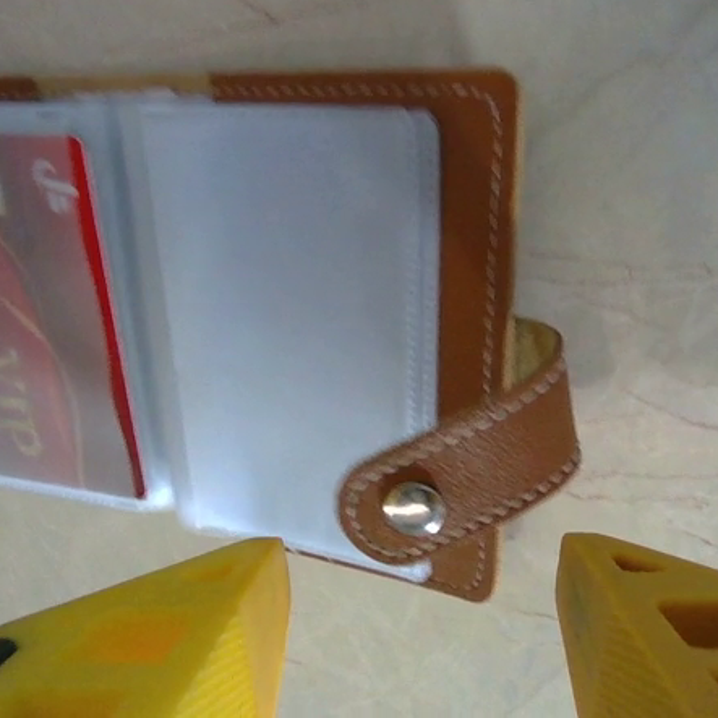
To close the sideways distance to the wallet located at <214, 297>, should the arm shift right or left as seen by the wrist camera?
=> left
After mirroring the image left-to-right, is the card holder located at <485, 443> on the left or right side?
=> left
Right or left: which direction should I push the card holder located at <485, 443> to close its gap with the photo's centre line?
=> left
